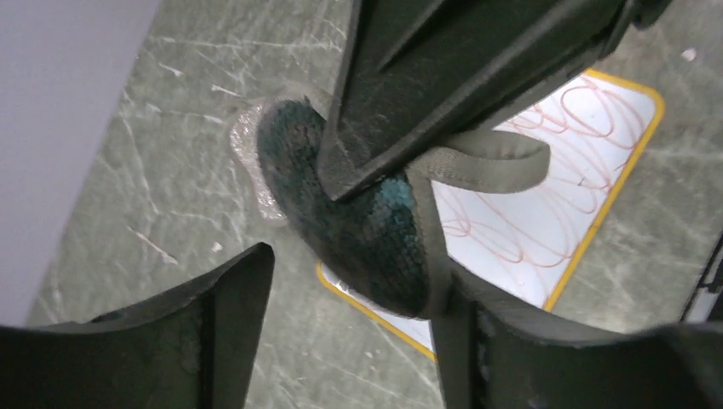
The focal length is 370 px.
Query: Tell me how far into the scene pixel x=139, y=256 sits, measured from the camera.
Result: The camera is 49.0 cm from pixel x=139, y=256.
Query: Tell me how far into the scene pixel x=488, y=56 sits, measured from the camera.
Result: The camera is 8.2 cm from pixel x=488, y=56.
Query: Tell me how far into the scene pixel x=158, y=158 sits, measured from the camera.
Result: The camera is 49.8 cm from pixel x=158, y=158.
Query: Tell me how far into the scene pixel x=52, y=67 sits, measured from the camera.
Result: The camera is 46.1 cm from pixel x=52, y=67.
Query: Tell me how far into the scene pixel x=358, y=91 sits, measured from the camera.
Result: The camera is 9.9 cm from pixel x=358, y=91.
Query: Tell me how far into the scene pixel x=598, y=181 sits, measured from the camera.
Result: The camera is 31.6 cm from pixel x=598, y=181.
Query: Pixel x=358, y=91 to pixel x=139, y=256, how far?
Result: They're about 50.0 cm apart.
